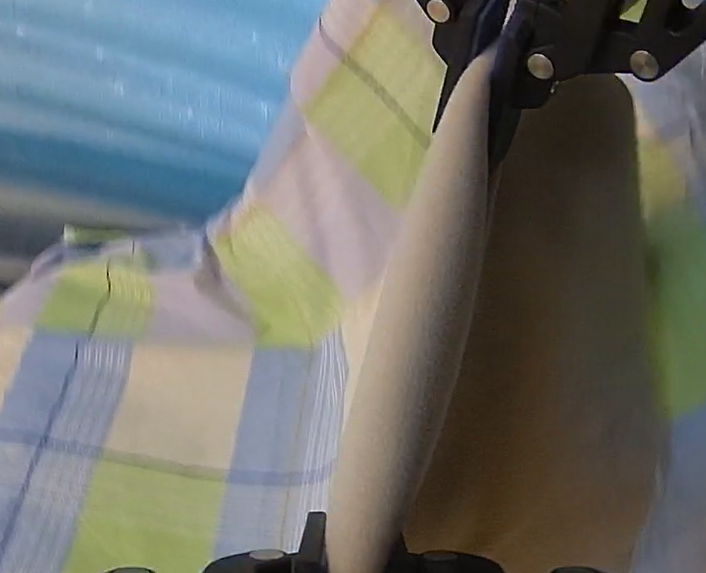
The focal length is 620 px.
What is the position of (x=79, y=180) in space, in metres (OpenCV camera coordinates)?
(-0.418, -0.174, 0.891)

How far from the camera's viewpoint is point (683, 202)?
298 millimetres

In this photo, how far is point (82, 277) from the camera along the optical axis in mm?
809

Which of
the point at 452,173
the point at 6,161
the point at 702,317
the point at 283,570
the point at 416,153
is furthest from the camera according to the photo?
the point at 6,161

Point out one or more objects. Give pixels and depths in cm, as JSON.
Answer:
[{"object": "cream garment", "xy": [424, 311], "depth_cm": 11.8}, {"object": "bed sheet", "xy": [98, 429], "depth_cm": 66.1}]

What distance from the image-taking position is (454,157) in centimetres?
13.4

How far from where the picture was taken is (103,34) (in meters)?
0.749

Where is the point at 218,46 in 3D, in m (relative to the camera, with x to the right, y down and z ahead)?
(-0.174, -0.321, 0.771)

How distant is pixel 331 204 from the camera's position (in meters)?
0.662

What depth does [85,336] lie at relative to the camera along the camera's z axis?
2.441ft

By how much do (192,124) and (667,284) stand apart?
2.365 feet

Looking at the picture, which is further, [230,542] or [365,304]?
[365,304]

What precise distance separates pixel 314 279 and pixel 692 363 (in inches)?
20.29

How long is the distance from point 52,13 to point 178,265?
398 millimetres

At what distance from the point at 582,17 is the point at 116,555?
24.50 inches

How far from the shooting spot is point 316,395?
71.3 centimetres

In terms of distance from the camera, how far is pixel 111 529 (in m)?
0.581

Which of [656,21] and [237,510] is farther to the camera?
[237,510]
